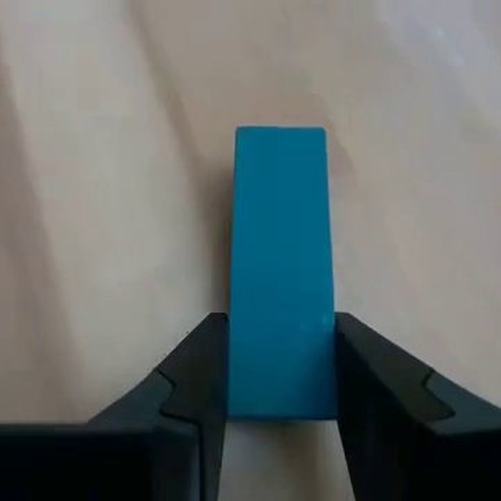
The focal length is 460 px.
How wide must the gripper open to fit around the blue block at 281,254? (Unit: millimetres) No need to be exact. 23
